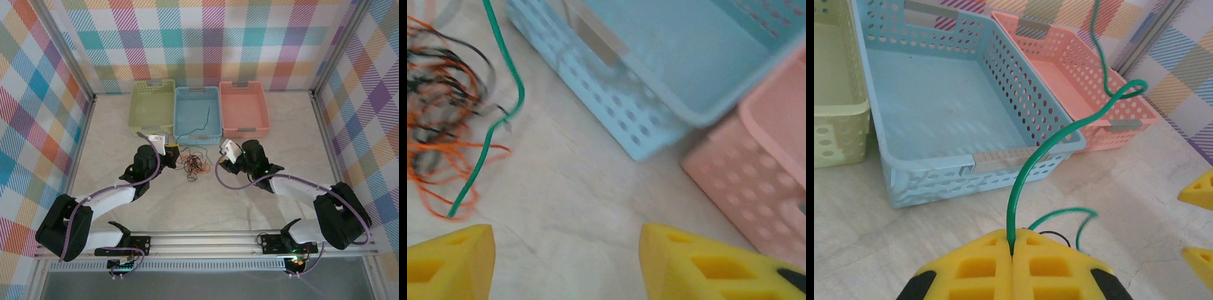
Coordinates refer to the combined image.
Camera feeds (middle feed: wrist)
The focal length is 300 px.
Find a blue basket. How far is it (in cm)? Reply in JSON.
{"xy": [650, 42], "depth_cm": 32.2}
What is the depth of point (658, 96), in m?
0.171
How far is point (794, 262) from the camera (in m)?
0.207
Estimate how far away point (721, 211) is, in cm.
24.1
